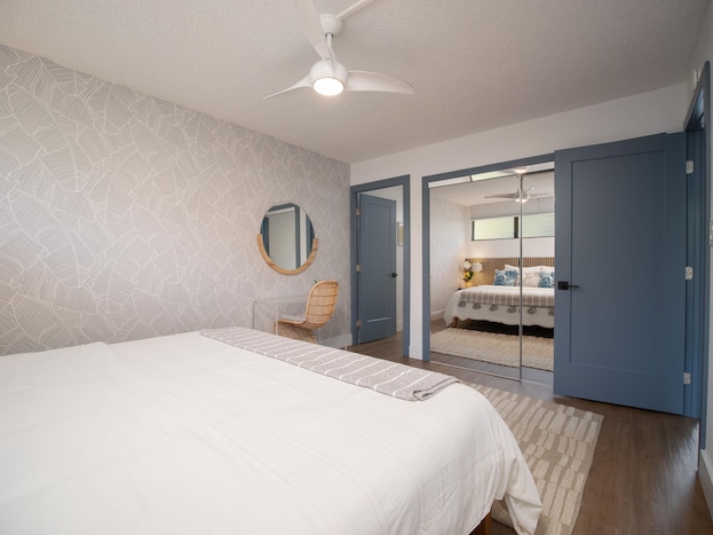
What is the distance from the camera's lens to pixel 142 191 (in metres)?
2.67

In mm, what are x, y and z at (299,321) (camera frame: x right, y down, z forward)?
(-594, 557, 3386)

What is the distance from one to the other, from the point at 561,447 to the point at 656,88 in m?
2.81

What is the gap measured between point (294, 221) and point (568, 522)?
338 centimetres

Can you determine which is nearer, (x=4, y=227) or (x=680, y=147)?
(x=4, y=227)

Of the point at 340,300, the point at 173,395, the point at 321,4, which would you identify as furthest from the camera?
the point at 340,300

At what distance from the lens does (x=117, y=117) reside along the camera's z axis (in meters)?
2.54

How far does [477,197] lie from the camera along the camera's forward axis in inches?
155

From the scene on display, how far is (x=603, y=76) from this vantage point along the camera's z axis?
2427mm

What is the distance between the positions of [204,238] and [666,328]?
3898 mm

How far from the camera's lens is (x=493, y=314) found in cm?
428

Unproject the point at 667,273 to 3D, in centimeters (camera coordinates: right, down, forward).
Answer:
(236, 4, 251)

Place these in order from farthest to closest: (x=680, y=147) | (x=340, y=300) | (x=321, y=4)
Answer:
1. (x=340, y=300)
2. (x=680, y=147)
3. (x=321, y=4)

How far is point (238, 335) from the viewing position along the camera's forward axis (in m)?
2.29

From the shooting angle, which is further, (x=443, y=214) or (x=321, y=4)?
(x=443, y=214)

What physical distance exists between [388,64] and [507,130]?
5.44ft

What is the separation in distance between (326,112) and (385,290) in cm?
276

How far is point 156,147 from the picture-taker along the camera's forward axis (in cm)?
275

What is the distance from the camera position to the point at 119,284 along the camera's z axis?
2.54 meters

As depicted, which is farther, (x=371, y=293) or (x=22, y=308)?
(x=371, y=293)

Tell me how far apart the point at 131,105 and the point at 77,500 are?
2889mm

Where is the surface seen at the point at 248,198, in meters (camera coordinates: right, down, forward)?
(-1.13, -0.72, 3.41)

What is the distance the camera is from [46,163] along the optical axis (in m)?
2.23
